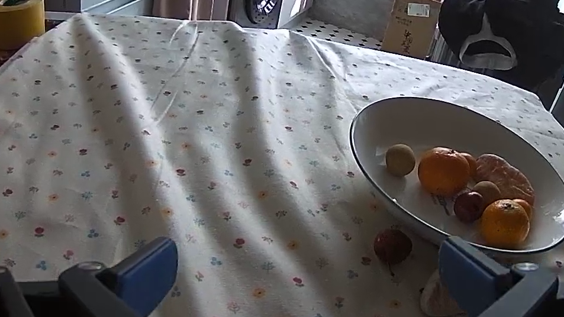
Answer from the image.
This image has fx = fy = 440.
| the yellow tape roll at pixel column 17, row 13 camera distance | 41.2 cm |
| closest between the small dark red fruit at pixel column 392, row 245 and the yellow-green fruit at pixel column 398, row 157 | the small dark red fruit |
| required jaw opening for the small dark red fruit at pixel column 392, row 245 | 2.5 cm |
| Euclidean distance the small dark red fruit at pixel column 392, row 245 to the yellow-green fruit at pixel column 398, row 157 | 10.1 cm |
